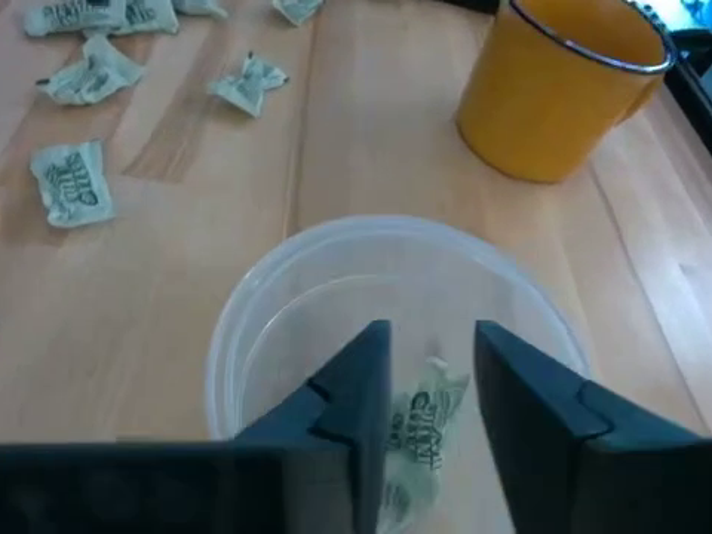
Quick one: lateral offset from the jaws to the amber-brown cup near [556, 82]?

right: 7.7 cm

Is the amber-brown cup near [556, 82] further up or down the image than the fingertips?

up

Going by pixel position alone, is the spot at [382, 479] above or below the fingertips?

below

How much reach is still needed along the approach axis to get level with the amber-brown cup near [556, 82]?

about 18.8 cm

